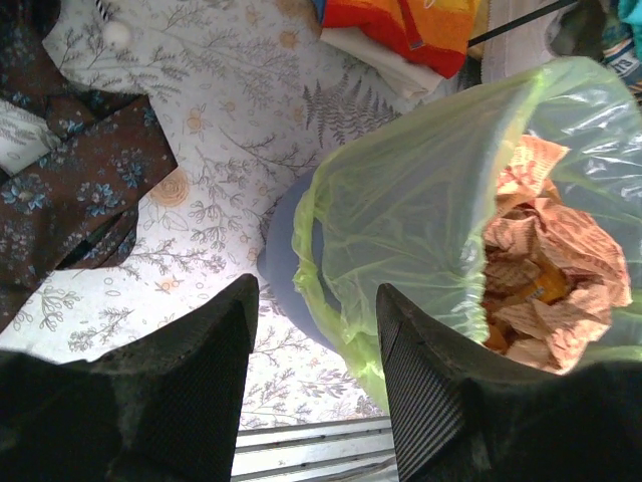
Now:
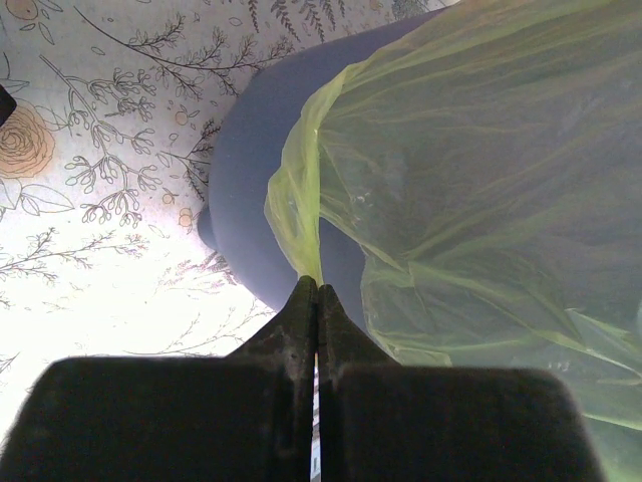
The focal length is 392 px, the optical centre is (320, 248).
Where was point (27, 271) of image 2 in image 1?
[153, 260]
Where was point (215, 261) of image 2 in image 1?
[265, 291]
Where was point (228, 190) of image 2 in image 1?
[280, 232]
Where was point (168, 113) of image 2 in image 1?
[255, 187]
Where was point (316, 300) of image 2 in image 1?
on the gripper
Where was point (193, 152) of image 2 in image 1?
[266, 213]
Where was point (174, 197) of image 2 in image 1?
[247, 238]
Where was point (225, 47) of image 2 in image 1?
[298, 154]
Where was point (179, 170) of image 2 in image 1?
[254, 222]
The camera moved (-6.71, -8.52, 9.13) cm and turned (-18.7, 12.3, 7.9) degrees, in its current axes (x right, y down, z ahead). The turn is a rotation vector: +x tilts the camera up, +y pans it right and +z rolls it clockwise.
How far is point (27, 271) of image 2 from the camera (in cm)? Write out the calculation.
Match in image 1: (153, 260)
Lens distortion: small
Corrected for the turn = (153, 260) rotated by (18.7, -12.3, -7.9) degrees = (27, 155)
Disparity in y = 155 - 271 = -116 px
Pixels from centre = 155 - 248 = -93 px
Depth = (focal length × move down - pixels from centre × move ahead) / disparity = (392 × (-8.52) - (-93) × 9.13) / (-116) = (-3339.84 - (-849.09)) / (-116) = -2490.75 / (-116) = 21.5 cm
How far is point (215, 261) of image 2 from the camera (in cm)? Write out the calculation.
Match in image 1: (265, 291)
Lens distortion: small
Corrected for the turn = (265, 291) rotated by (18.7, -12.3, -7.9) degrees = (171, 174)
Disparity in y = 174 - 261 = -87 px
Pixels from centre = 174 - 248 = -74 px
Depth = (focal length × move down - pixels from centre × move ahead) / disparity = (392 × (-8.52) - (-74) × 9.13) / (-87) = (-3339.84 - (-675.62)) / (-87) = -2664.22 / (-87) = 30.6 cm
